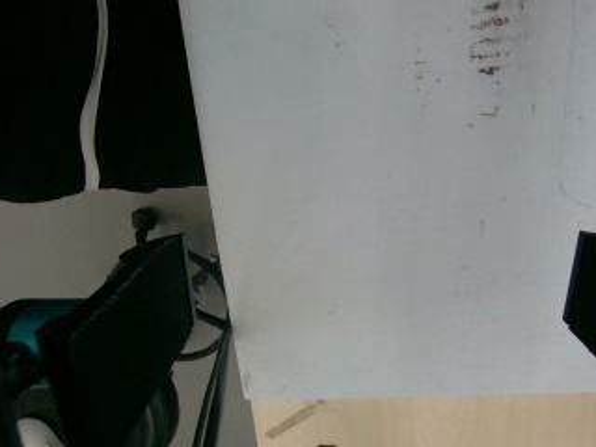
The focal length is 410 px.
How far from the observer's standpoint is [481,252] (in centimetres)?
34.9

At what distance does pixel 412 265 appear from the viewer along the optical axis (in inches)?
14.23

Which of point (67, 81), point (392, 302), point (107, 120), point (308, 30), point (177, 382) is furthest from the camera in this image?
point (177, 382)

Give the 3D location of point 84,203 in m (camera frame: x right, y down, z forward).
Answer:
(-0.600, -0.055, 1.201)

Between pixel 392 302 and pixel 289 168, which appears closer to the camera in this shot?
pixel 289 168

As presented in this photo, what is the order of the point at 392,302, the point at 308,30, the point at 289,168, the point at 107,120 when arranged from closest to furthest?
the point at 308,30
the point at 289,168
the point at 392,302
the point at 107,120

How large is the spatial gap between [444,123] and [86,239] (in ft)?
3.869

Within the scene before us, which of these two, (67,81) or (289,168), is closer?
(289,168)

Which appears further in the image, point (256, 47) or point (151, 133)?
point (151, 133)

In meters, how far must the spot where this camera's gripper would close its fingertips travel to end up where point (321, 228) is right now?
0.251

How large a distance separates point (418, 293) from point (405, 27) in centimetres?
22.8

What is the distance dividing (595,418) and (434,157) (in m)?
0.357

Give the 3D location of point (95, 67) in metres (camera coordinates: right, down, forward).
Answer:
(-0.196, -0.152, 0.412)

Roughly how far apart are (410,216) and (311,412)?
0.263 m

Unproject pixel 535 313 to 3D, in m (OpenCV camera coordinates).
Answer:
(0.224, 0.085, 0.362)

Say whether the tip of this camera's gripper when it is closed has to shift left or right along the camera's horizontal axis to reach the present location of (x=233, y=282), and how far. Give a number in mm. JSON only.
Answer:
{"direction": "left", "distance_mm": 79}

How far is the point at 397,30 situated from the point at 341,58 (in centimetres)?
4.7

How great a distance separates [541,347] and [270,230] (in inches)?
11.17

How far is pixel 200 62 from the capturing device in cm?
33.1

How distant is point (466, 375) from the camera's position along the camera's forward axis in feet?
1.284

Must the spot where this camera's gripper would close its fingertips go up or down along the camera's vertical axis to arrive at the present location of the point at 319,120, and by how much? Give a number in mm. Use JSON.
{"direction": "up", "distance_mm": 91}

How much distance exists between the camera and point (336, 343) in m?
0.398

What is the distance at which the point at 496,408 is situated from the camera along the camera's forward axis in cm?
43.0

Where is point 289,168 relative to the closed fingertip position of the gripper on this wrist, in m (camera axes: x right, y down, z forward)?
(-0.025, -0.053, 0.237)

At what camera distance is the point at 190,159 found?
49.0 centimetres

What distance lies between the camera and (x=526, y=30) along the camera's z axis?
0.950 ft

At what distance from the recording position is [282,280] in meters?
0.383
